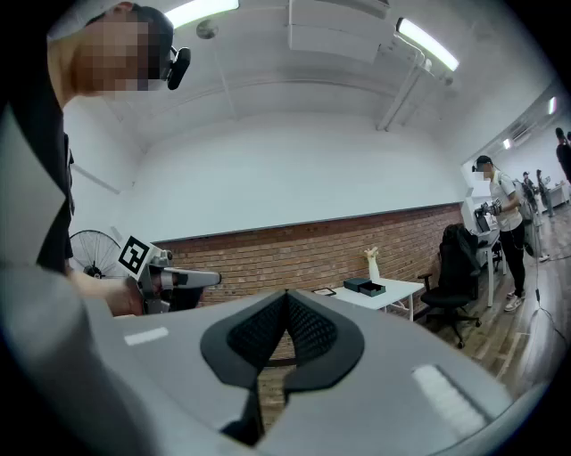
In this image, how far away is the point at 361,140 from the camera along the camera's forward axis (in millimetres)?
1545

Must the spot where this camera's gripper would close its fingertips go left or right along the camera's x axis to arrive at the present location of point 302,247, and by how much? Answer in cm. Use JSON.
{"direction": "right", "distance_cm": 14.9}

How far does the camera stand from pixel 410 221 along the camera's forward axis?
142.0 centimetres

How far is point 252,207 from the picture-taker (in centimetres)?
125.5

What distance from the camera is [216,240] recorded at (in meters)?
1.311

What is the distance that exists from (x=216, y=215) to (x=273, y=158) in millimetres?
865

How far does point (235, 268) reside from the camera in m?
1.250

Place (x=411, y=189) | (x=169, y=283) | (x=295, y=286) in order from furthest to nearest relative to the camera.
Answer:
1. (x=411, y=189)
2. (x=295, y=286)
3. (x=169, y=283)

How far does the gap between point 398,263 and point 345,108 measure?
7.715 ft

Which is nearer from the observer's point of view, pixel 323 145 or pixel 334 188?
pixel 334 188

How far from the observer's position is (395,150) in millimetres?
1545

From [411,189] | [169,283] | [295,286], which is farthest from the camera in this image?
[411,189]

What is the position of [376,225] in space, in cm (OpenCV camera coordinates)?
(101.8, 0.4, 139.2)

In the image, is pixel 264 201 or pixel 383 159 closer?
pixel 264 201

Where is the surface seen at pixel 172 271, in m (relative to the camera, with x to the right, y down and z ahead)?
(-0.200, 0.079, 0.183)

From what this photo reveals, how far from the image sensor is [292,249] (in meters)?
1.310

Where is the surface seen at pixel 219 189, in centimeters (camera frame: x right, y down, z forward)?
(-71.9, -38.0, 129.4)

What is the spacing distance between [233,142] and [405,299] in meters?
2.844

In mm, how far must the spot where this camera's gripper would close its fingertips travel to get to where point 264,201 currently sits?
1221

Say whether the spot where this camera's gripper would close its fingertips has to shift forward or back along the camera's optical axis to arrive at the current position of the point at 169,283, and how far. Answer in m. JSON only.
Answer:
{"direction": "forward", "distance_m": 0.071}

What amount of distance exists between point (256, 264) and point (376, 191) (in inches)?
60.33

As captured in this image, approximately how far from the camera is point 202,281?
0.205 m

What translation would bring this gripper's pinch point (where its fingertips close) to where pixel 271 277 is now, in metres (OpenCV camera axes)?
(-0.156, 0.448, 1.131)

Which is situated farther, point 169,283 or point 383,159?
point 383,159

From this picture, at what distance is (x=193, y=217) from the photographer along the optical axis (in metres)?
1.214

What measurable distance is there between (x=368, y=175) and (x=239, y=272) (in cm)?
176.8

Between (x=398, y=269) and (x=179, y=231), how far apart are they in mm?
2448
